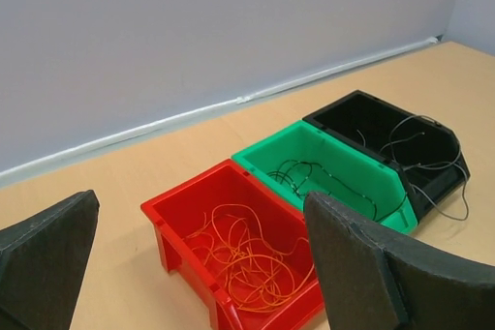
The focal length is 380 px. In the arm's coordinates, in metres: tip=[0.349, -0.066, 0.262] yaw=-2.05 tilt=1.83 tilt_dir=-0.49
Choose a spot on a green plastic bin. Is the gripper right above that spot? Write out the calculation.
Green plastic bin: at (340, 170)
Where the gripper would land: below the picture
Error right in the picture ≈ 0.145 m
Error up in the picture ≈ 0.251 m
Picture right, in the arm's axes = (cos(yaw), sin(yaw)) = (cos(-2.05), sin(-2.05)) = (-0.461, -0.887)
Picture up, in the arm's axes = (-sin(yaw), cos(yaw)) = (0.887, -0.461)
Move = error right · picture right + error up · picture up = 0.145 · (-0.461, -0.887) + 0.251 · (0.887, -0.461) = (0.156, -0.244) m
New position = tip + move = (0.349, -0.066) + (0.156, -0.244) = (0.505, -0.310) m
Length of the move = √(0.156² + (-0.244)²) = 0.290 m
Lined up (within 0.02 m)? 0.290 ≥ 0.02, so no
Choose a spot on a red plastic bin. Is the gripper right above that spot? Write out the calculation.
Red plastic bin: at (176, 211)
Where the gripper would land: below the picture
Error right in the picture ≈ -0.050 m
Error up in the picture ≈ 0.189 m
Picture right, in the arm's axes = (cos(yaw), sin(yaw)) = (cos(-2.05), sin(-2.05)) = (-0.461, -0.887)
Picture up, in the arm's axes = (-sin(yaw), cos(yaw)) = (0.887, -0.461)
Move = error right · picture right + error up · picture up = -0.050 · (-0.461, -0.887) + 0.189 · (0.887, -0.461) = (0.191, -0.043) m
New position = tip + move = (0.349, -0.066) + (0.191, -0.043) = (0.540, -0.109) m
Length of the move = √(0.191² + (-0.043)²) = 0.196 m
Lined up (within 0.02 m)? 0.196 ≥ 0.02, so no
